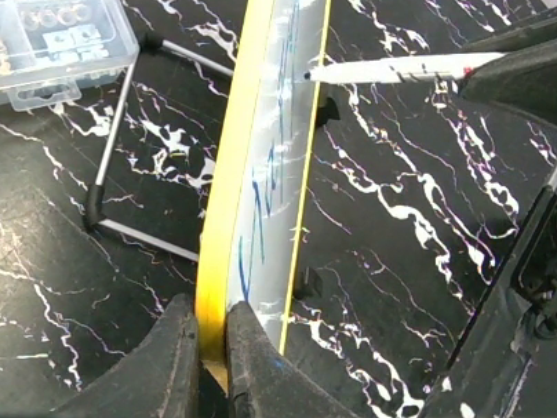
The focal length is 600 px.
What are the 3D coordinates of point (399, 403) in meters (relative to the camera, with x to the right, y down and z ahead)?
(0.089, 0.145, 0.449)

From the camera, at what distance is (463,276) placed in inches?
20.60

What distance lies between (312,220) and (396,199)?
90 mm

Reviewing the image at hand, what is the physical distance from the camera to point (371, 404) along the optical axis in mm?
429

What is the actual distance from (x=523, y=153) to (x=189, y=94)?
1.170 feet

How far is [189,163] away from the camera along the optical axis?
419mm

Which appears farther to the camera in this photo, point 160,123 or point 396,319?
point 396,319

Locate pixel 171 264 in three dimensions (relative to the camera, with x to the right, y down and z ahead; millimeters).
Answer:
(-71, 37, 388)

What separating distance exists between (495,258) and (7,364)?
1.371ft

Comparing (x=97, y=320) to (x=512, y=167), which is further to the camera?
(x=512, y=167)

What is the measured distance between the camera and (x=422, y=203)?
52.3 centimetres

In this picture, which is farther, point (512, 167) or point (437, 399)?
point (512, 167)

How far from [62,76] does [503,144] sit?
0.429 metres

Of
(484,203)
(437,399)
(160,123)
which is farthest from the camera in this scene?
(484,203)

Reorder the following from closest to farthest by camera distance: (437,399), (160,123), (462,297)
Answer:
(160,123) → (437,399) → (462,297)

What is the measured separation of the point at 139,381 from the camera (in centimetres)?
9.1

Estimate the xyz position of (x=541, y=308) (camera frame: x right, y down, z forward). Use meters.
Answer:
(0.232, 0.089, 0.547)

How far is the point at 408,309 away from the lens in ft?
1.575

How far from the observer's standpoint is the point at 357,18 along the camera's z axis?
0.553 metres

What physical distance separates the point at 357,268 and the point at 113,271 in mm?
192

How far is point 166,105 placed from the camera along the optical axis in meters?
0.423

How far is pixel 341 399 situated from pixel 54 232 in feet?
0.745

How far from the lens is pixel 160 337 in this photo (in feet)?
0.368
